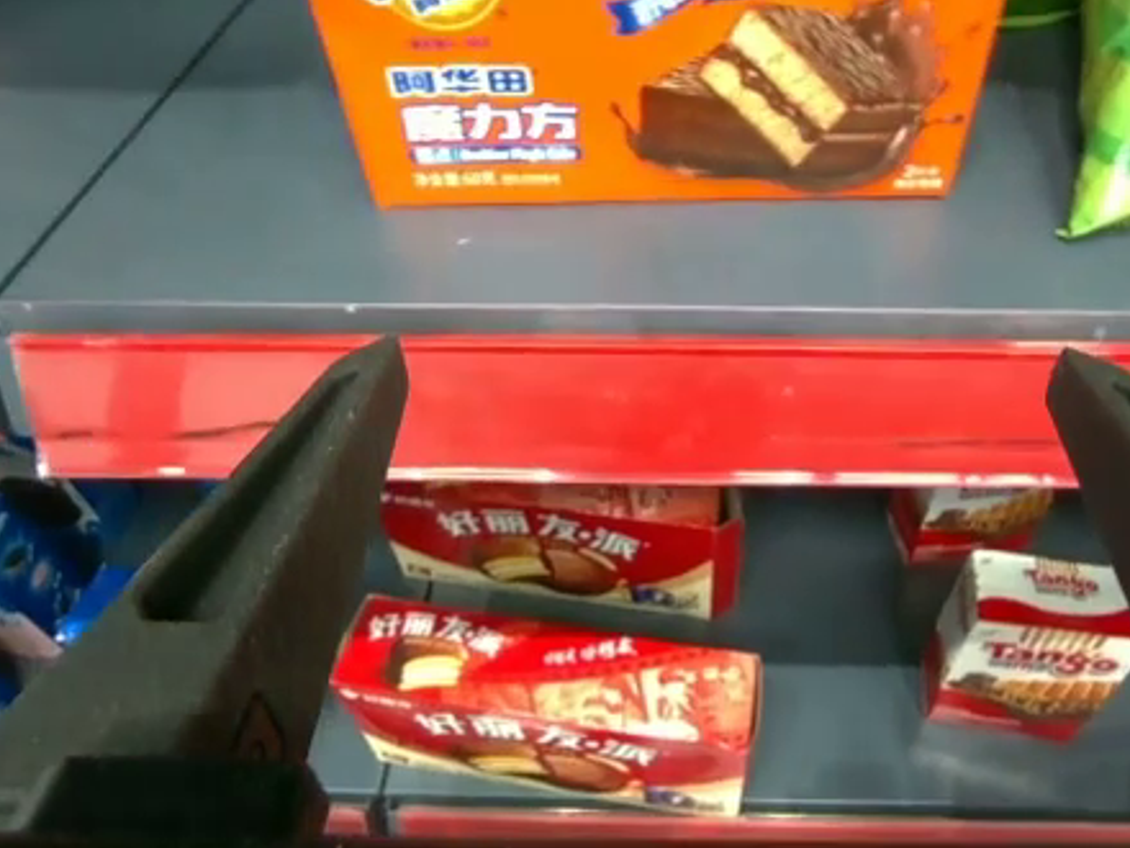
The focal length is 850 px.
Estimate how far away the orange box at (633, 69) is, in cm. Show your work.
Real span ≈ 17.8 cm
Opposite edges: (332, 69), (982, 69)
Span in the image = 982 − 332 = 650 px
Distance from the camera = focal length × real span ÷ span in the image = 850 × 17.8 ÷ 650 = 23.3 cm
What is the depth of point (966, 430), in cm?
23.2
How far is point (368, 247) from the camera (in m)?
0.25
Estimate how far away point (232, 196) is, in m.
0.27
